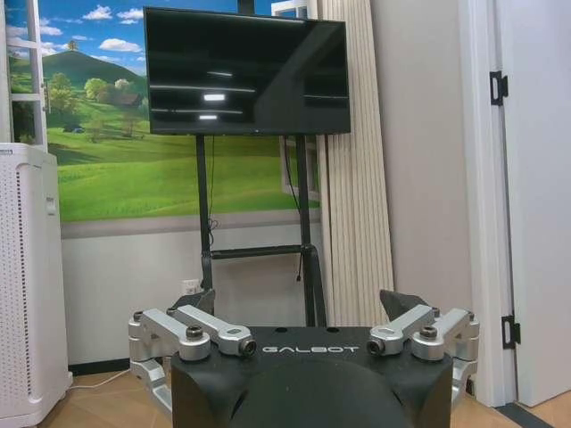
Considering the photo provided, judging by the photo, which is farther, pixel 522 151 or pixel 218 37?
pixel 218 37

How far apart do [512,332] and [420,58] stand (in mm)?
1205

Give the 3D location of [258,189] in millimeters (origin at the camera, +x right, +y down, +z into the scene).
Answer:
(-120, -152, 1886)

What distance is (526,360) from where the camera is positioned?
129.0cm

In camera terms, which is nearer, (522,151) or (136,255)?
(522,151)

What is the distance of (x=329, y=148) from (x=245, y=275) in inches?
31.80

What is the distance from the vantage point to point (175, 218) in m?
1.81

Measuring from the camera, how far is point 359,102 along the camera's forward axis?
1839mm

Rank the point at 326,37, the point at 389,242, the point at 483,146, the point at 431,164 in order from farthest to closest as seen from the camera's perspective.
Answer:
1. the point at 389,242
2. the point at 326,37
3. the point at 431,164
4. the point at 483,146

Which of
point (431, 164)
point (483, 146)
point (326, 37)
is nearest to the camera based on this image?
point (483, 146)

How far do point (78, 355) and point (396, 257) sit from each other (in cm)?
171.4

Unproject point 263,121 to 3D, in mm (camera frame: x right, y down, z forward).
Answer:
(-80, -453, 1644)

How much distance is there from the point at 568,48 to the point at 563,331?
1.10 m

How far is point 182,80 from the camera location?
5.089 ft

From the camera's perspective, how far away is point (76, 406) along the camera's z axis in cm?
145.0

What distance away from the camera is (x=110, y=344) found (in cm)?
176.4

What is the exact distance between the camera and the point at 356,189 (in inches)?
72.63

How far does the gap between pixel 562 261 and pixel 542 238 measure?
13.5 cm

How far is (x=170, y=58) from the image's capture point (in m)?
1.54

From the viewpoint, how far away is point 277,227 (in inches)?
75.35

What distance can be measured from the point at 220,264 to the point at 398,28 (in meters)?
1.49

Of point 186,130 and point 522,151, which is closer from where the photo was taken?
point 522,151

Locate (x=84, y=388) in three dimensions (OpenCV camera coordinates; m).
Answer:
(-0.904, 0.788, 1.597)
